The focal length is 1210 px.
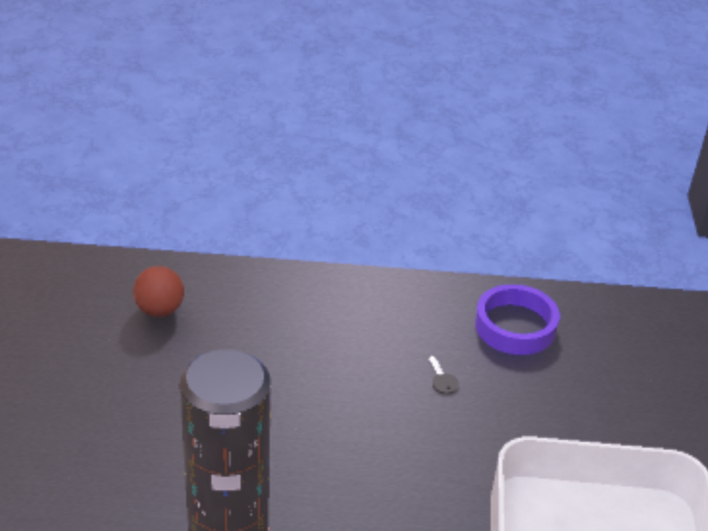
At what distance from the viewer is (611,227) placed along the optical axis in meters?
2.56

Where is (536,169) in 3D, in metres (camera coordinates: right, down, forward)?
(0.404, -0.212, 2.710)

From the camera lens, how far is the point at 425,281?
1.43m

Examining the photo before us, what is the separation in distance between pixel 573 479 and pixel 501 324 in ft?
0.78

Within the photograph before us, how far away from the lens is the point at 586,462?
1184mm

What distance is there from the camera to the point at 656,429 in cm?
126.9

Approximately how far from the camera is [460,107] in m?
2.89

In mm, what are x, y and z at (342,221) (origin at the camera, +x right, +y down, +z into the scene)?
(-24, -90, 2525)

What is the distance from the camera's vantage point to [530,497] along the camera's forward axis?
46.63 inches

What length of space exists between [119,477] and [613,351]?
0.56 meters

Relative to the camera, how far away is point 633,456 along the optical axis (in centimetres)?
117.4

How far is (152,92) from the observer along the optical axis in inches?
113.02
